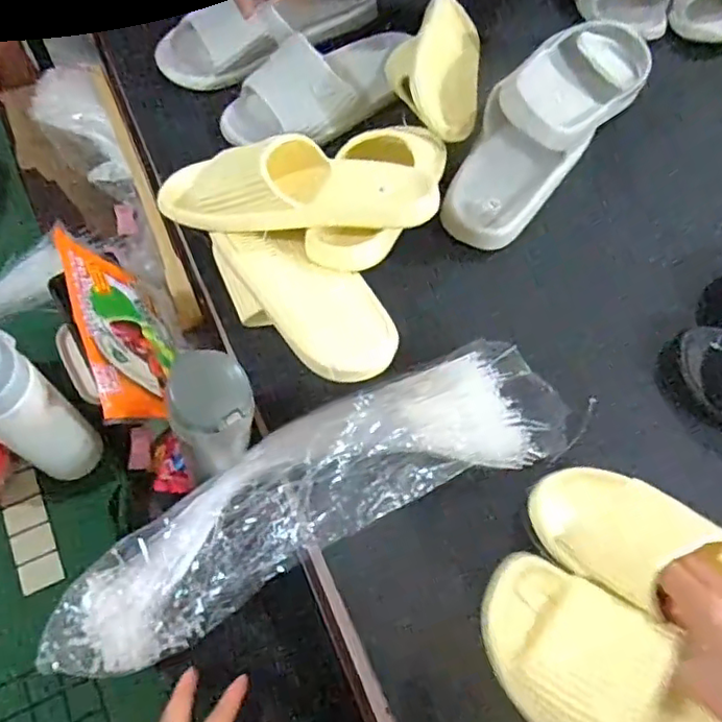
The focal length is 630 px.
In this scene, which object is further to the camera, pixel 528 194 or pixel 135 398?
pixel 528 194

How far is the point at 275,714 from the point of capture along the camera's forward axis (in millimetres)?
566

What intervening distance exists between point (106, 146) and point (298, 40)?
310 millimetres

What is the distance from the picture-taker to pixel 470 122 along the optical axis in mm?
702

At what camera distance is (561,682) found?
43.1cm

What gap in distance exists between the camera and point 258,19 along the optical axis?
2.371 ft

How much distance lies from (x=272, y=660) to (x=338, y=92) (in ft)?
1.958

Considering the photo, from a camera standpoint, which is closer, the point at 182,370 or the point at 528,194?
the point at 182,370

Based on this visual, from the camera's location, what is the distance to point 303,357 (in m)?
0.512

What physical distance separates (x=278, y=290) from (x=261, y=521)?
199 millimetres

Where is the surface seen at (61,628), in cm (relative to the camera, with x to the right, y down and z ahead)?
(-23.1, 20.6, 48.9)

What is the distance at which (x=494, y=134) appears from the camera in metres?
0.713

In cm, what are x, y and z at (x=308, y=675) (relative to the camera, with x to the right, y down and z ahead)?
(-4.9, 29.0, 58.5)

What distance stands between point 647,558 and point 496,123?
1.560 feet

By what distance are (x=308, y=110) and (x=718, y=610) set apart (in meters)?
0.611

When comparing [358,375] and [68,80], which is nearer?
[358,375]

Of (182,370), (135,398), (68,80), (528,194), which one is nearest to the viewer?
(182,370)

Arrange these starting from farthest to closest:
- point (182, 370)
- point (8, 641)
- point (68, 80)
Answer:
point (68, 80), point (8, 641), point (182, 370)

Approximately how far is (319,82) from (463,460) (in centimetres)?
45.1

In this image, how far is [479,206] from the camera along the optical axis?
68.6 cm

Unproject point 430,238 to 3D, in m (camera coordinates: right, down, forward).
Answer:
(0.072, -0.128, 0.661)

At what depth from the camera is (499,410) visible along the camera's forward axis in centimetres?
54.9

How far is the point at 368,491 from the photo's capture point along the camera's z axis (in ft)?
1.735
